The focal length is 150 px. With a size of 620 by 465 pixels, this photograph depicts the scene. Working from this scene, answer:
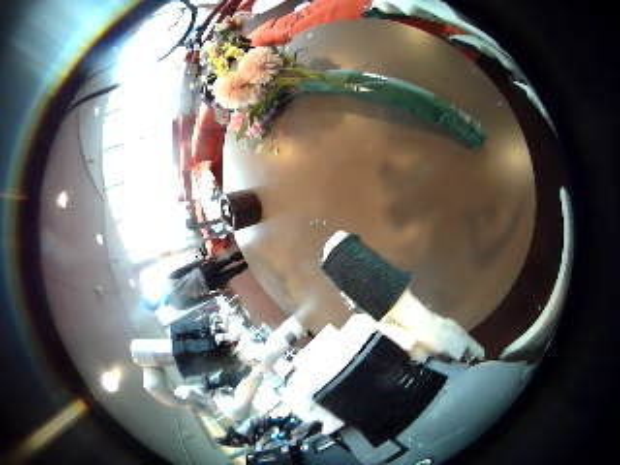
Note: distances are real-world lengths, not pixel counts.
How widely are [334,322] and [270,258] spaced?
0.29m

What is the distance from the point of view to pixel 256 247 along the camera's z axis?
0.53 meters

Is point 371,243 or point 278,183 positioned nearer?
point 371,243

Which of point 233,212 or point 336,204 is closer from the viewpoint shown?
point 336,204

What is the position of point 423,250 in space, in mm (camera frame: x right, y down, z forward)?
(185, 34, 190)

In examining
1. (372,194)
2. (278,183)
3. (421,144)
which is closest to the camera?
(421,144)

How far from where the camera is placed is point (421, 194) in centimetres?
17.1

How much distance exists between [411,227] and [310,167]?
21.1cm

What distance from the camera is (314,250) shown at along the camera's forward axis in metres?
0.34

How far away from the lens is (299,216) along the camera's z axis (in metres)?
0.34

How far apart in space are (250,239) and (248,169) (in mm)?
260

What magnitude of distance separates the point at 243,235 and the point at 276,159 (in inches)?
14.41

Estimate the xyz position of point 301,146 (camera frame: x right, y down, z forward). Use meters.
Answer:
(-0.008, -0.169, 0.275)

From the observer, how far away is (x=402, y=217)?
20.1 cm

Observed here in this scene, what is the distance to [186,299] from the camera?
132.4 cm

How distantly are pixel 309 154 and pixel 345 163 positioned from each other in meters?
0.08

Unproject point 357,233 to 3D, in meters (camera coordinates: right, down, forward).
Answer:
(0.095, 0.008, 0.261)

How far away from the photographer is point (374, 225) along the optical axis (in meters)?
0.23

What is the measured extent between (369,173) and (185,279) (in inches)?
80.70

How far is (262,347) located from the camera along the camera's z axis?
446 mm

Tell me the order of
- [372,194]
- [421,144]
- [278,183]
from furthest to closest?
[278,183] > [372,194] > [421,144]

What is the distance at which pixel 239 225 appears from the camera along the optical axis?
1.312 ft

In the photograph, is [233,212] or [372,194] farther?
[233,212]
